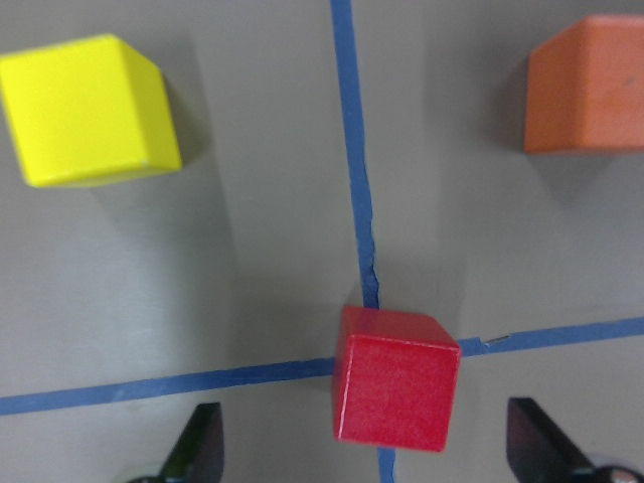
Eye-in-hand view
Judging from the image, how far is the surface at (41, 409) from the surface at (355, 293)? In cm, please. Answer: 17.6 cm
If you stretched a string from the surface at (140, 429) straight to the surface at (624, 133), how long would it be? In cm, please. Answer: 26.6 cm
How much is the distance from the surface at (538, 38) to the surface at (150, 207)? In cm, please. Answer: 20.5 cm
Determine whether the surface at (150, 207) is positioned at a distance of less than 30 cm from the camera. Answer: Yes
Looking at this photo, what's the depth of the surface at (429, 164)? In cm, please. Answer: 23.1 cm
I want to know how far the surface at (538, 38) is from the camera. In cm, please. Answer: 22.3 cm
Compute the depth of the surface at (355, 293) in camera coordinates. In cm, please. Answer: 24.0 cm
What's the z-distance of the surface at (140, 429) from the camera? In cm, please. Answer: 24.7 cm
